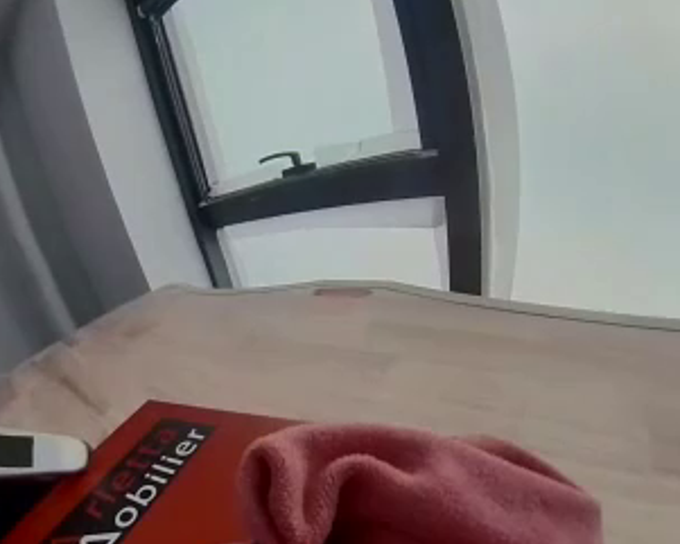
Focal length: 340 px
[request] Point to any cloth.
[reply] (434,499)
[request] Check whether the camera can see a book. Reply YES or NO.
[reply] YES
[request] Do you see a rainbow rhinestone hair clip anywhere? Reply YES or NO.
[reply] NO
[request] How far back from the lens is point (574,389) (cm)? No need to be exact. Digits only.
[reply] 26
